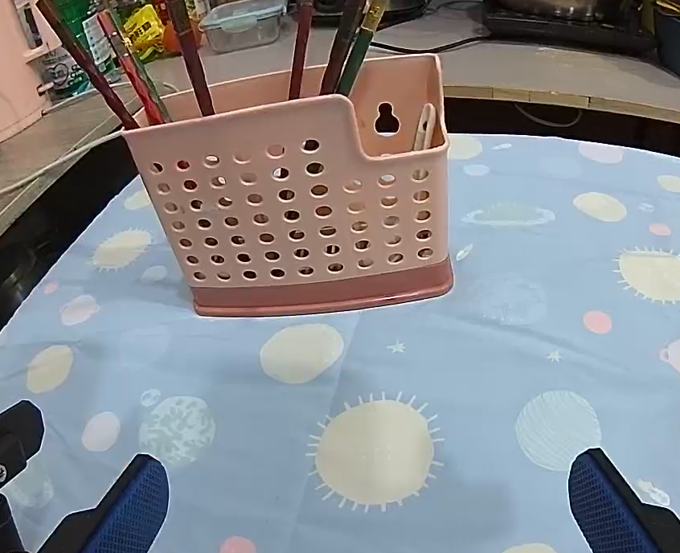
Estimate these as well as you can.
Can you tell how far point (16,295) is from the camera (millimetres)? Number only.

568

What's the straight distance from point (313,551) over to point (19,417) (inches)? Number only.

5.8

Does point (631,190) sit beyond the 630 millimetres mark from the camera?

no

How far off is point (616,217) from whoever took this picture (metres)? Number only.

0.371

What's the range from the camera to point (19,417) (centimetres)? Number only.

13.6

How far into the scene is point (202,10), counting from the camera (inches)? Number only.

37.9

